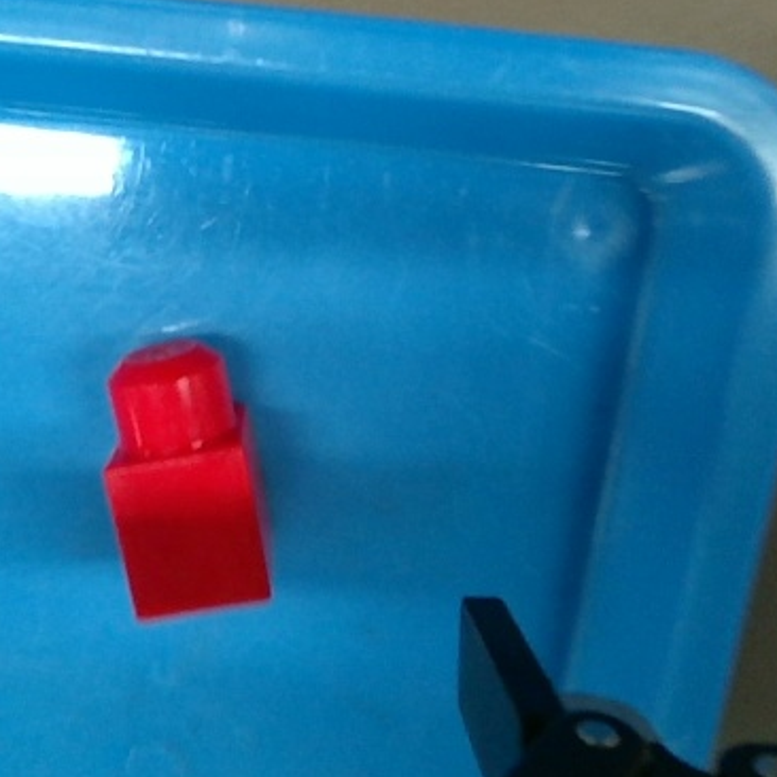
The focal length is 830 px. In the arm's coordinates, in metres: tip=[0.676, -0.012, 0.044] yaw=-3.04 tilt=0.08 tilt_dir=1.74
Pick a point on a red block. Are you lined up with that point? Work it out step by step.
Red block: at (183, 487)
Where the gripper would land: (225, 596)
Offset right in the image: about -0.008 m
Offset up in the image: about 0.026 m
Image right, in the arm's axes = (cos(yaw), sin(yaw)) = (cos(-3.04), sin(-3.04)) = (-0.995, -0.101)
Image up, in the arm's axes = (-sin(yaw), cos(yaw)) = (0.101, -0.995)
Move = offset right * image right + offset up * image up = -0.008 * (-0.995, -0.101) + 0.026 * (0.101, -0.995) = (0.011, -0.025) m
Target = tip + move = (0.676, -0.012) + (0.011, -0.025) = (0.687, -0.037) m
Length of the move = sqrt(0.011^2 + (-0.025)^2) = 0.027 m
Lined up (within 0.02 m)? 0.027 >= 0.02, so no
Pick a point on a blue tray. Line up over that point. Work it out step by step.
Blue tray: at (504, 272)
Where the gripper would land: (225, 596)
Offset right in the image: about 0.067 m
Offset up in the image: about 0.070 m
Image right, in the arm's axes = (cos(yaw), sin(yaw)) = (cos(-3.04), sin(-3.04)) = (-0.995, -0.101)
Image up, in the arm's axes = (-sin(yaw), cos(yaw)) = (0.101, -0.995)
Move = offset right * image right + offset up * image up = 0.067 * (-0.995, -0.101) + 0.070 * (0.101, -0.995) = (-0.060, -0.076) m
Target = tip + move = (0.676, -0.012) + (-0.060, -0.076) = (0.616, -0.088) m
Length of the move = sqrt((-0.060)^2 + (-0.076)^2) = 0.097 m
Already lined up (within 0.02 m)? 0.097 >= 0.02, so no
